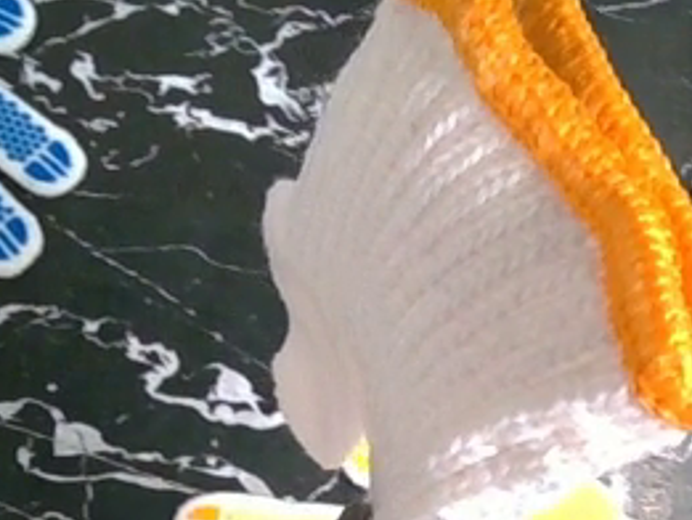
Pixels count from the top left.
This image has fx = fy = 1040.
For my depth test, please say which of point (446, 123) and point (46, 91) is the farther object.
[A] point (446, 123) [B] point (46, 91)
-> B
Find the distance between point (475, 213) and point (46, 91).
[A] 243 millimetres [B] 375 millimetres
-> B
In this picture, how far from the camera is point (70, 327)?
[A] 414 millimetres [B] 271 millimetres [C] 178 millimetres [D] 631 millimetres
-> A
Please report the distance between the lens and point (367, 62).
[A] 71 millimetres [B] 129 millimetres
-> B
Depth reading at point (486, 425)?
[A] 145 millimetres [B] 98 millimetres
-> B
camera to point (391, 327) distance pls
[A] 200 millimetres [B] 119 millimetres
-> B
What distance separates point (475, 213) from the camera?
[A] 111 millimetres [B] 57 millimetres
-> A
